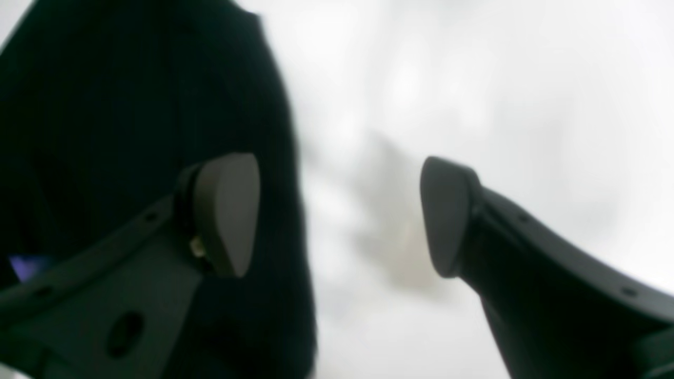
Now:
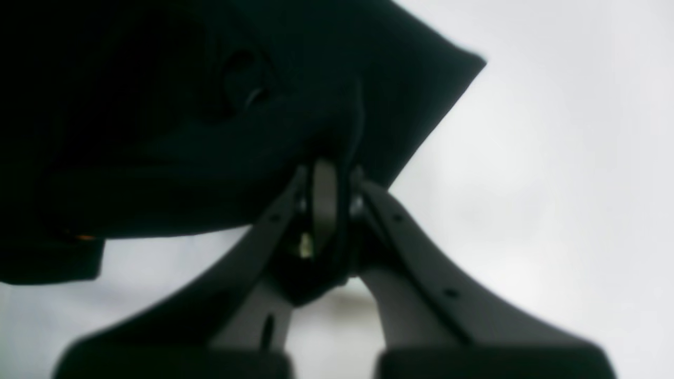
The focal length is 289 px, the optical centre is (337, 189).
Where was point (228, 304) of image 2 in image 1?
on the gripper
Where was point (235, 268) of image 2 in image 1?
on the gripper
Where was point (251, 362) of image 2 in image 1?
on the gripper
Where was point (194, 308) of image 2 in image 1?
on the gripper
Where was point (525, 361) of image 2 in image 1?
on the gripper
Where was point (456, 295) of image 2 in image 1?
on the gripper
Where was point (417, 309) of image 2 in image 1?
on the gripper
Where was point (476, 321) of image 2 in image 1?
on the gripper
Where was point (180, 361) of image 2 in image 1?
on the gripper
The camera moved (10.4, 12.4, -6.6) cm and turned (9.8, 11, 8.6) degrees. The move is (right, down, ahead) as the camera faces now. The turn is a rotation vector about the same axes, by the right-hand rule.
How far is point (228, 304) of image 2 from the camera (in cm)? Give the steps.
Same point in image 1: it moves with the camera, so can't triangulate
Depth ≈ 5.5 cm
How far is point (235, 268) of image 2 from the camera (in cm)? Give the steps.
Same point in image 1: it moves with the camera, so can't triangulate
Depth ≈ 6.5 cm
